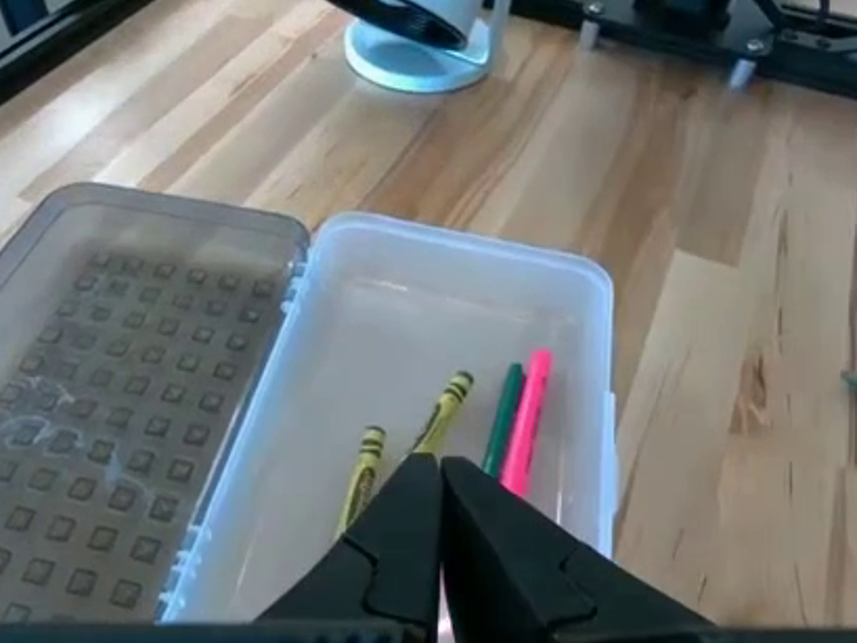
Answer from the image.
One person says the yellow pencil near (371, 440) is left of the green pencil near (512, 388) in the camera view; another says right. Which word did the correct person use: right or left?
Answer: Left.
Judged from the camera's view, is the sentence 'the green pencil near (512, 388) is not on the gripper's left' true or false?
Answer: True.
